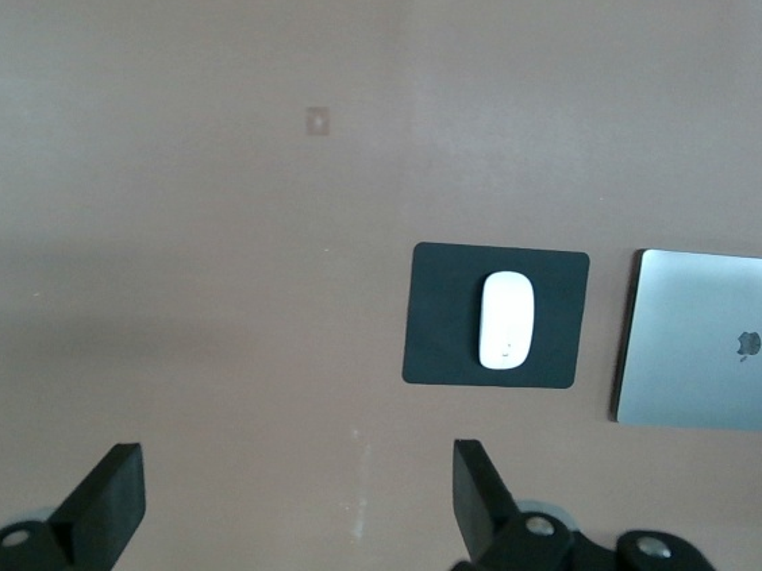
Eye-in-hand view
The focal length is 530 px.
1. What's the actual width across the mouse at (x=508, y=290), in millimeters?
About 59 mm
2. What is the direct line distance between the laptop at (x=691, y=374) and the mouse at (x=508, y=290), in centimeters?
About 25.9 cm
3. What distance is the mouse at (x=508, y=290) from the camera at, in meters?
About 0.578 m
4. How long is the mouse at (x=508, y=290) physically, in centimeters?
About 10.9 cm
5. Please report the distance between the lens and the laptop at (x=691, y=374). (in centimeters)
About 62.0 cm
